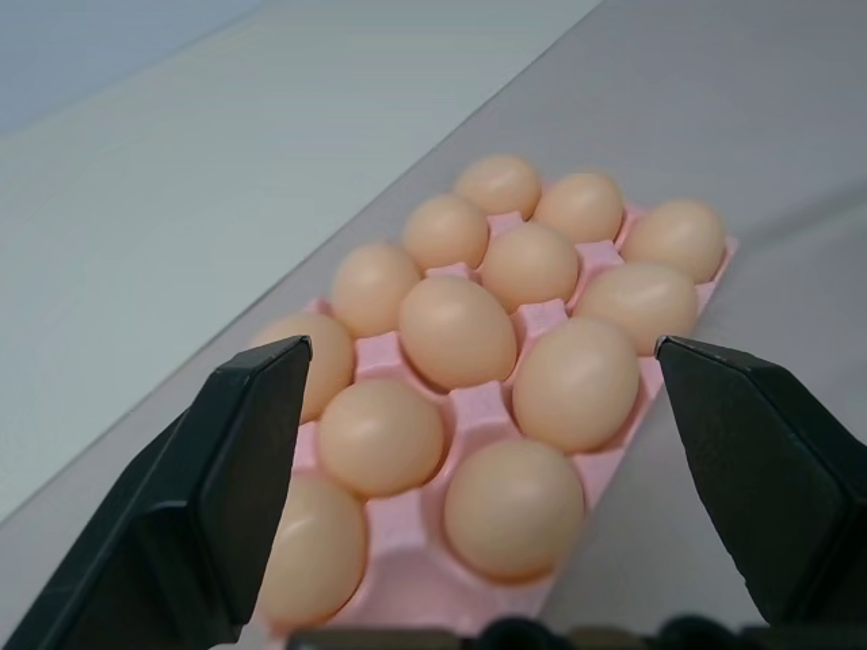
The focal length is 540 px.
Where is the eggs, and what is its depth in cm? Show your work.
Position in the image: (457, 329)
Edges: (444, 275), (468, 386)
Span in the image = √((468 - 444)² + (386 - 275)²) = 114 px
True span ≈ 4.2 cm
Distance from the camera = focal length × true span / span in the image = 540 × 4.2 / 114 = 19.9 cm
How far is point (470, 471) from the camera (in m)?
0.155
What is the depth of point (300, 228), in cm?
32.0
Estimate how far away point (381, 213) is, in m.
0.320
